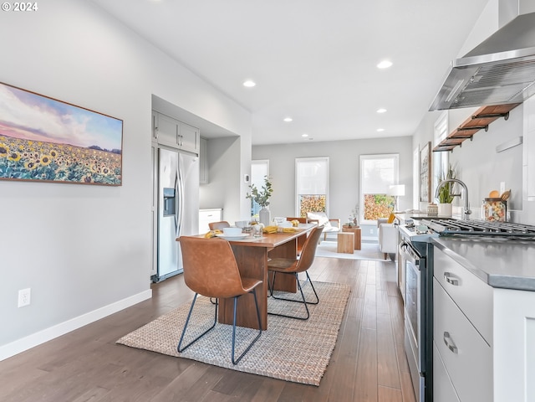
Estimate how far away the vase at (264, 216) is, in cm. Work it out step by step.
Edge pixels: (264, 206), (265, 226)
Real size ~ 20.9 cm
Size in pixels = sqrt((265 - 264)**2 + (226 - 206)**2) = 20 px
Focal length ~ 290 px
Depth = focal length * real size / size in pixels = 290 * 20.9 / 20 = 303.1 cm
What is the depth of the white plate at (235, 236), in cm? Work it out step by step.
Edge pixels: (216, 236), (250, 236)
Real size ~ 27.0 cm
Size in pixels = 250 - 216 = 34 px
Depth = focal length * real size / size in pixels = 290 * 27.0 / 34 = 230.3 cm
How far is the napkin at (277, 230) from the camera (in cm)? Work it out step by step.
Edge pixels: (262, 230), (296, 229)
Real size ~ 31.5 cm
Size in pixels = sqrt((296 - 262)**2 + (230 - 229)**2) = 34 px
Depth = focal length * real size / size in pixels = 290 * 31.5 / 34 = 268.7 cm
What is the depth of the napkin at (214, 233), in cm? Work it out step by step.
Edge pixels: (203, 236), (222, 232)
Real size ~ 16.2 cm
Size in pixels = sqrt((222 - 203)**2 + (236 - 232)**2) = 19 px
Depth = focal length * real size / size in pixels = 290 * 16.2 / 19 = 247.3 cm
